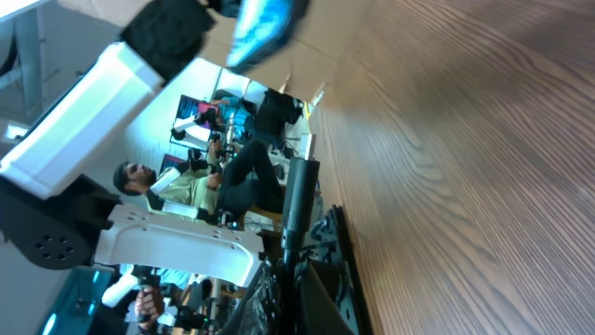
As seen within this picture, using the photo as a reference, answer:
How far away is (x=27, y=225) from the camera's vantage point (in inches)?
11.63

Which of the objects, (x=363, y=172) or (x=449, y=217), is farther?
(x=363, y=172)

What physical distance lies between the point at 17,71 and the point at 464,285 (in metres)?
4.00

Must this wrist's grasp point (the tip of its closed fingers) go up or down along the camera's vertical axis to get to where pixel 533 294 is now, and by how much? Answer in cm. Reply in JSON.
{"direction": "down", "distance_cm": 7.3}

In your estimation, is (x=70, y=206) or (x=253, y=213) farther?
(x=253, y=213)

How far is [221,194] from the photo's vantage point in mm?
1947

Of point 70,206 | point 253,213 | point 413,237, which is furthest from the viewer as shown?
point 253,213

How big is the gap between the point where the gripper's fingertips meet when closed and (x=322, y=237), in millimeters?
464

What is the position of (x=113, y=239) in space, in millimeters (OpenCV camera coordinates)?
(-202, 82, 334)

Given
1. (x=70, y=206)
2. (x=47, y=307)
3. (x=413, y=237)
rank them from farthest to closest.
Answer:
(x=47, y=307)
(x=413, y=237)
(x=70, y=206)

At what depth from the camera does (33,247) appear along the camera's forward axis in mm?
304

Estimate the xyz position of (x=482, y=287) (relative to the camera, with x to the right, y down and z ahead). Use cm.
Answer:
(18.3, 11.7, 29.1)

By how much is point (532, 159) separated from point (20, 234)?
1.653ft

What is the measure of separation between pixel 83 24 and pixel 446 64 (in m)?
3.82

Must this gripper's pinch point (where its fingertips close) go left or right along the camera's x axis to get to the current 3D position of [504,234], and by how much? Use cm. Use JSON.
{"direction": "right", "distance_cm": 20.1}

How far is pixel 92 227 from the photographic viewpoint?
32.4 centimetres

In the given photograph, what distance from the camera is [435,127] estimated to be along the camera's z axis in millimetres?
411

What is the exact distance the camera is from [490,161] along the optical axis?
322mm

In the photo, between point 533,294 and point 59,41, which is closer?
point 533,294

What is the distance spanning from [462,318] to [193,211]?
1742 millimetres

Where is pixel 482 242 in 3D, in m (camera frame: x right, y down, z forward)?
(0.190, 0.077, 0.304)

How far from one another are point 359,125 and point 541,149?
34.4cm

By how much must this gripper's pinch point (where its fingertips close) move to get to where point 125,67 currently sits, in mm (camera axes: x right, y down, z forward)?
(-154, -124, 177)

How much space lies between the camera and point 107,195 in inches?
14.75

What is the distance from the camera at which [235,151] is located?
2.05m

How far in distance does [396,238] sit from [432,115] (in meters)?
0.18

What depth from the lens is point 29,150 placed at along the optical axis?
28.2 centimetres
